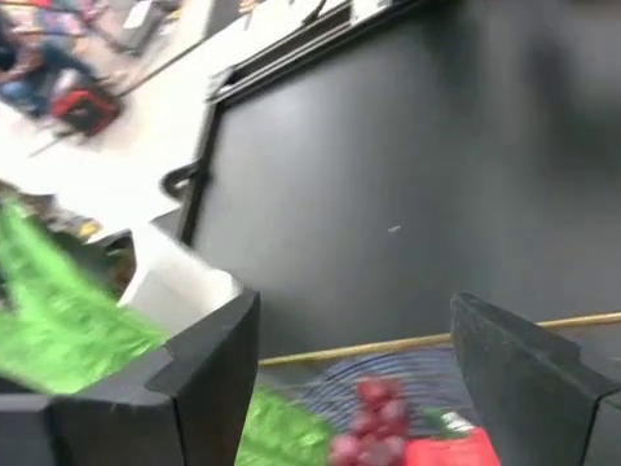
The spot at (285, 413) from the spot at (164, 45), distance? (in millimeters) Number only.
3794

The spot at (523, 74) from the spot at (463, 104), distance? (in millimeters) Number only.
56

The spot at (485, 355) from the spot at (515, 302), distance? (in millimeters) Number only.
243

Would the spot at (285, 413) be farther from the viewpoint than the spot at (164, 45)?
no

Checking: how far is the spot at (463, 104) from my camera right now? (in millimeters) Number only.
405

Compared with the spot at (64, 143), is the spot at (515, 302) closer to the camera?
yes

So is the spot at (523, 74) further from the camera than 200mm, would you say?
yes

